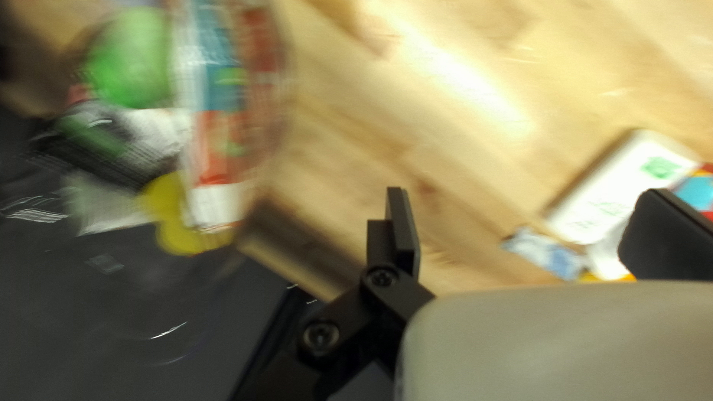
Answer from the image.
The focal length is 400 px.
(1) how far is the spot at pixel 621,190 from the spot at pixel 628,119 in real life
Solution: Approximately 61 millimetres
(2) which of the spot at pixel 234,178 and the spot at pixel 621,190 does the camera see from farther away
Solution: The spot at pixel 621,190
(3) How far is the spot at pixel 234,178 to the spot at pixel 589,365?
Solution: Approximately 254 millimetres
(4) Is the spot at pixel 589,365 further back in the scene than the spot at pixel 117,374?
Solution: No
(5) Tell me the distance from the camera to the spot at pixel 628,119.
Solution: Approximately 339 millimetres
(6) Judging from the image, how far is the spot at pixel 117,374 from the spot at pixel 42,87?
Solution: Approximately 368 millimetres
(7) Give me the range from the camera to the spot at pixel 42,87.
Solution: Approximately 495 millimetres
